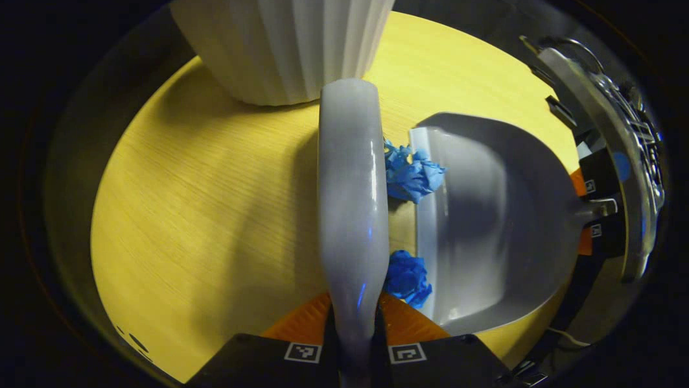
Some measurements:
Tell me which of pixel (352, 156) and pixel (313, 98) sits nearer to the lens. Answer: pixel (352, 156)
Is pixel (223, 291) or is pixel (361, 330) the farther one from the camera? Answer: pixel (223, 291)
what depth is pixel (380, 308) at
Give it in inches. A rough figure will do. Digits only. Answer: 4
How far apart are pixel (223, 291) and pixel (313, 98) in real space, point to point? Give it in inches. A rough figure will do. Digits only. Answer: 9
Does pixel (470, 119) lie beyond 4.9 inches of the camera? (yes/no) Answer: yes
What's the straight distance from pixel (244, 173) over to pixel (361, 330)? Give it in inches. A rough figure will do. Digits only. Answer: 6
